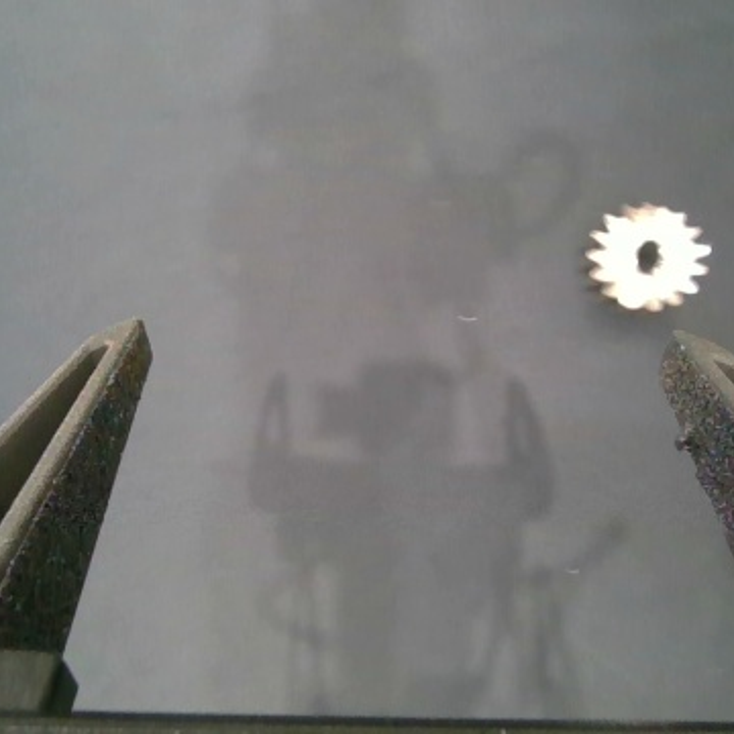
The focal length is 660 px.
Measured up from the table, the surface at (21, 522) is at 222 mm.
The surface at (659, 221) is 24 mm above the table.
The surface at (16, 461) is 210 mm above the table.
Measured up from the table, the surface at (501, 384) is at 0 mm.
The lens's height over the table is 296 mm.
